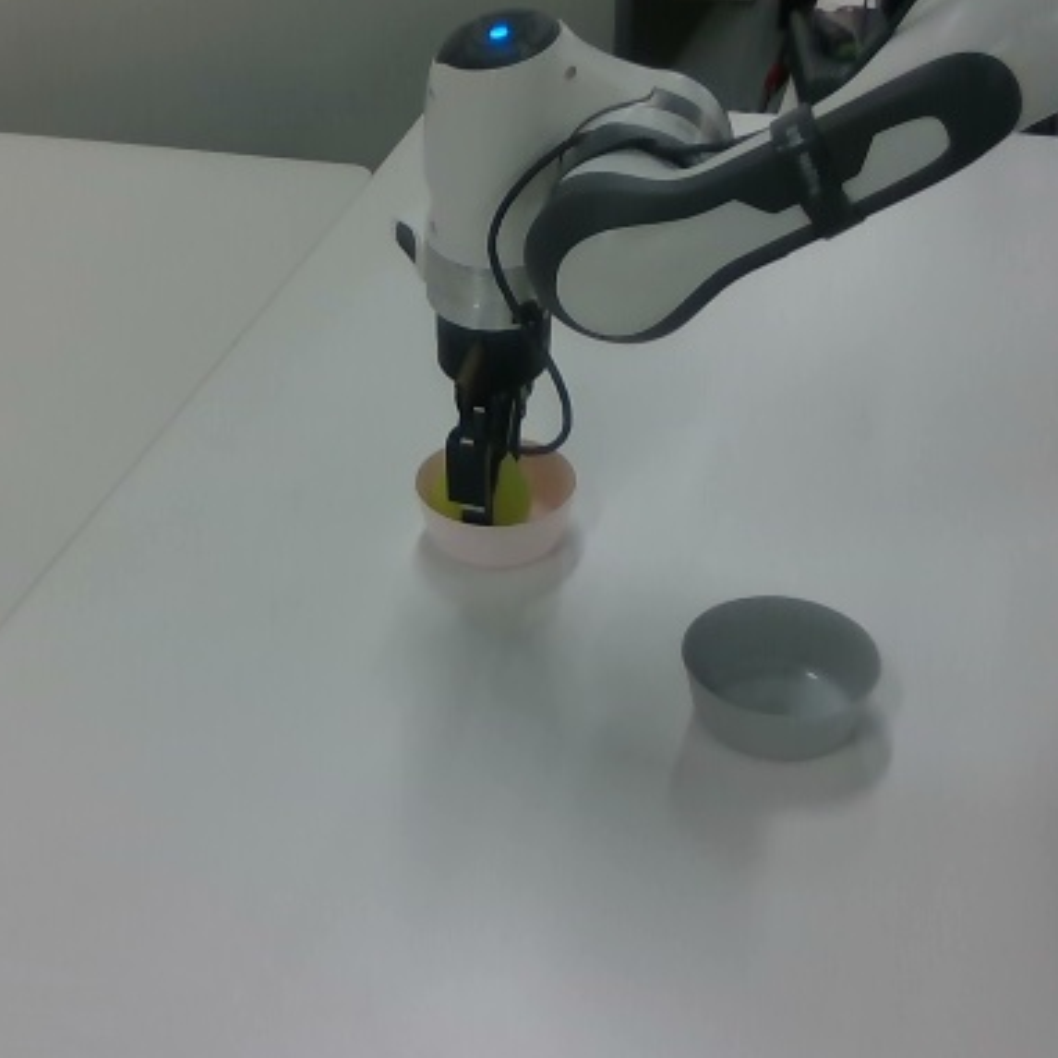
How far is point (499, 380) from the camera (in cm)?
107.9
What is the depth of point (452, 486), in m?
1.11
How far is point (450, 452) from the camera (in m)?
1.09
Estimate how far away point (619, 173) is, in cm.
89.5
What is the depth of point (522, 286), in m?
1.02
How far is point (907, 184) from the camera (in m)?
0.84
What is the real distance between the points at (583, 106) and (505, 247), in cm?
9.5
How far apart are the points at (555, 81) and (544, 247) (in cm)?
10.3
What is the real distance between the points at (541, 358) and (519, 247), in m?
0.10
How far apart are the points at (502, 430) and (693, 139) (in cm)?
25.4
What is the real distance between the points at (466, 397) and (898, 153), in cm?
34.0
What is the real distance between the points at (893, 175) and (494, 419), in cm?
33.1
